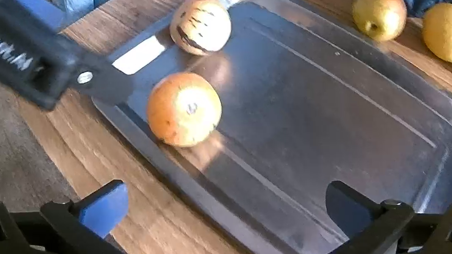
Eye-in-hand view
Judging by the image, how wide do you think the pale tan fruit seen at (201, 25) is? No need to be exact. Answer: 5cm
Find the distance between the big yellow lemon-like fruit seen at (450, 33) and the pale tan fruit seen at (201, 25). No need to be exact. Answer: 23cm
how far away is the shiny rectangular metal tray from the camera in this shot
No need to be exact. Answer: 24cm
